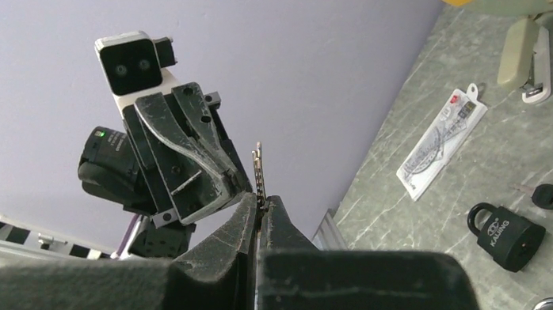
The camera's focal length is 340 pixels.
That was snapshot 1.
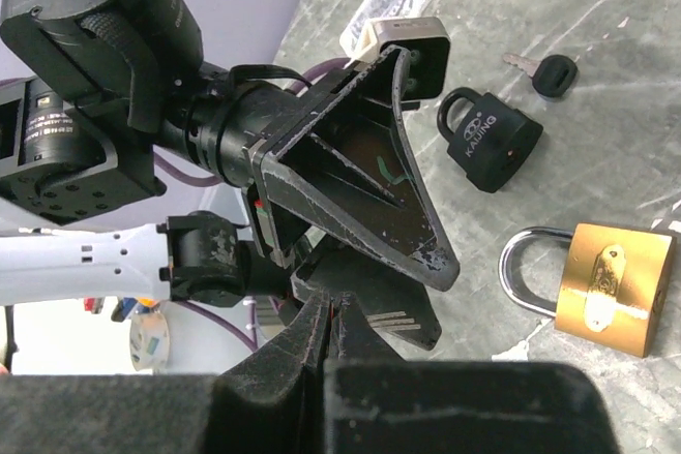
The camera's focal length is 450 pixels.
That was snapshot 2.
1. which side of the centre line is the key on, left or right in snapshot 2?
right
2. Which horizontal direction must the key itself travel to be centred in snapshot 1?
left
